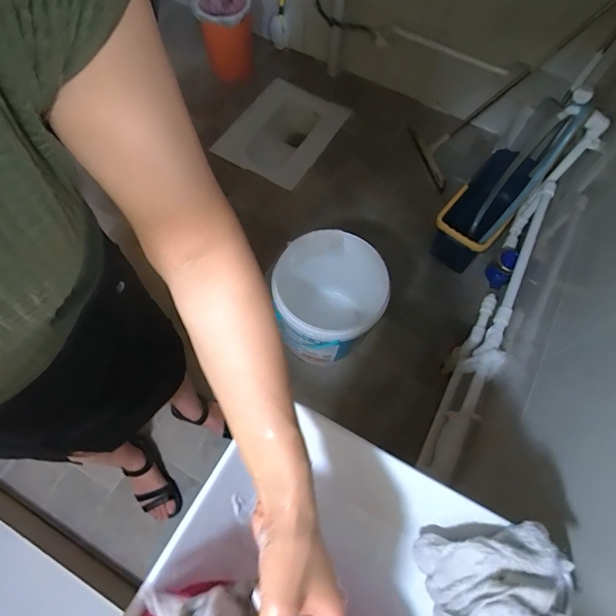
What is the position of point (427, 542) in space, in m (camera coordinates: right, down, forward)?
(0.130, 0.255, 0.433)

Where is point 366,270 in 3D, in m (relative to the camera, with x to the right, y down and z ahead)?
(0.168, -0.107, 1.181)

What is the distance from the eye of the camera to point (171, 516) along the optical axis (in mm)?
1099

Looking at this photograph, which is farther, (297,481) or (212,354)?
(212,354)

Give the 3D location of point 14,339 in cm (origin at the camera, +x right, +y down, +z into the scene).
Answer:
(-19.5, 2.1, 26.9)

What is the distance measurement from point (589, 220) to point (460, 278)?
16.80 inches

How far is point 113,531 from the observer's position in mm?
1106

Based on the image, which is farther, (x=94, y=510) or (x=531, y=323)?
(x=94, y=510)

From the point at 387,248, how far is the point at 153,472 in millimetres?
1055

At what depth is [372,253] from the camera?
1118 mm

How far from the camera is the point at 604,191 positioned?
3.705ft

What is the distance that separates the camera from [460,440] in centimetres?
88.8

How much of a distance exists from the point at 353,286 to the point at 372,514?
0.843 meters

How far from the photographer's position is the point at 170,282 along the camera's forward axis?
0.338 meters

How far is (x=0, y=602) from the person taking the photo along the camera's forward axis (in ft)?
2.859

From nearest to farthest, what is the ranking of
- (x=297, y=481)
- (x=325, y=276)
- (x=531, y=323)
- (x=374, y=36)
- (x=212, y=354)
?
(x=297, y=481)
(x=212, y=354)
(x=531, y=323)
(x=325, y=276)
(x=374, y=36)

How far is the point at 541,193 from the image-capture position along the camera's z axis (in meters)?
1.191

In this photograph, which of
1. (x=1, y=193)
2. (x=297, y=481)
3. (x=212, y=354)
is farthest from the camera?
(x=212, y=354)

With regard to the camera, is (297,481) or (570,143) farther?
(570,143)

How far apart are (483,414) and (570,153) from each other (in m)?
0.833

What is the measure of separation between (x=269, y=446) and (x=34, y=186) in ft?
0.744

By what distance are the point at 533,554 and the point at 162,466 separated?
102.1cm

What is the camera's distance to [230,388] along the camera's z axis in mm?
328
